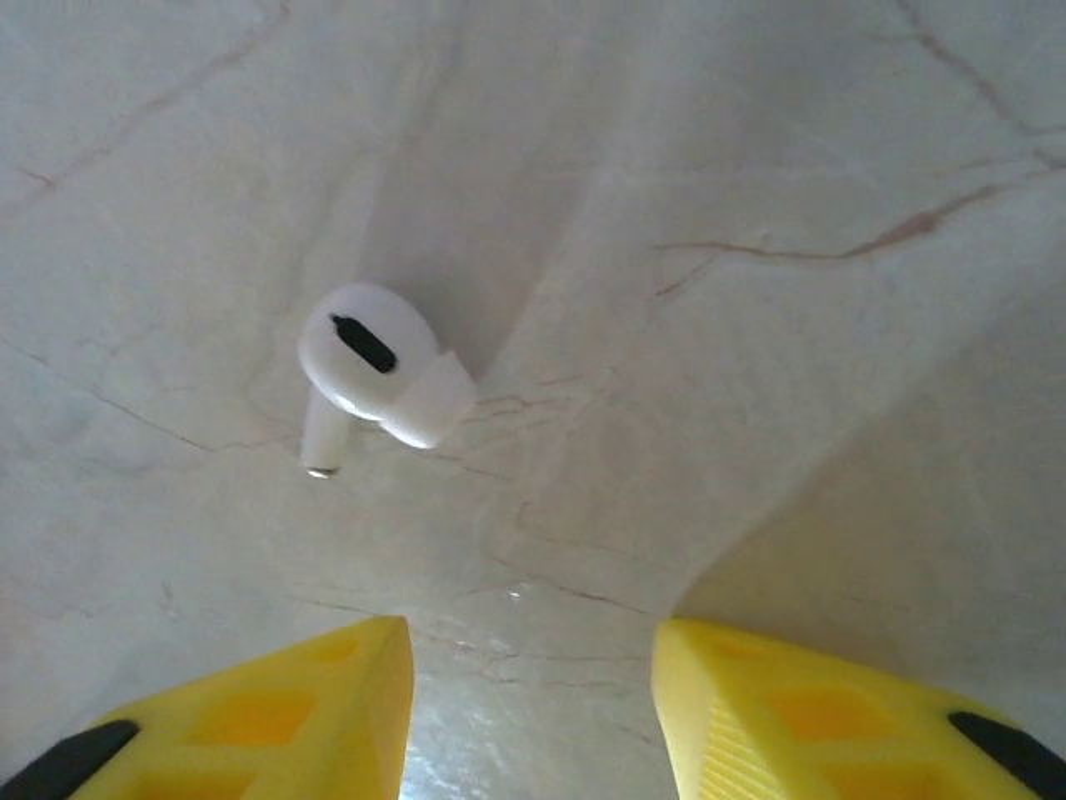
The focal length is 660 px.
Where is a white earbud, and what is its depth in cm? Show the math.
Position in the image: (372, 359)
Edge pixels: (349, 285), (390, 433)
Span in the image = √((390 - 349)² + (433 - 285)²) = 154 px
Real span ≈ 2.0 cm
Depth = focal length × real span / span in the image = 660 × 2.0 / 154 = 8.6 cm
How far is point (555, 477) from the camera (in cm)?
8.7
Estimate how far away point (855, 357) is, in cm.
6.5
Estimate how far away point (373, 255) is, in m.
0.086
